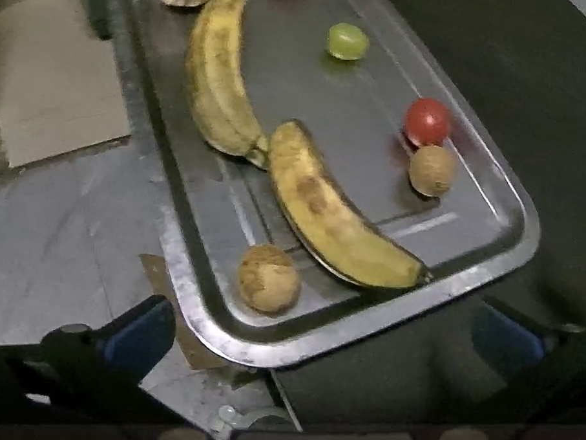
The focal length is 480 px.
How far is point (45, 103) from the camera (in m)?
1.11
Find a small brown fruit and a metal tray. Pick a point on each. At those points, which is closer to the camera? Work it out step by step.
Small brown fruit: at (267, 278), depth ≈ 19.6 cm
Metal tray: at (512, 246), depth ≈ 25.3 cm
Comparison: 19.6 < 25.3
Closer to the camera: small brown fruit
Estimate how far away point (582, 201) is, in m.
0.30
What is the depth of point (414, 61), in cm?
32.6
